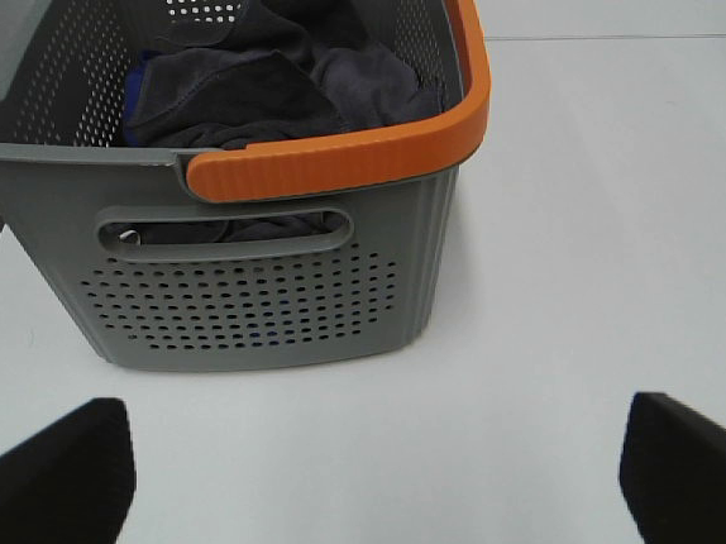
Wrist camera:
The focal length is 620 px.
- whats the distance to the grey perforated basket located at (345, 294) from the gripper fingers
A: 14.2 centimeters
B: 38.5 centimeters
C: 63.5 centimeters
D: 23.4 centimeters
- D
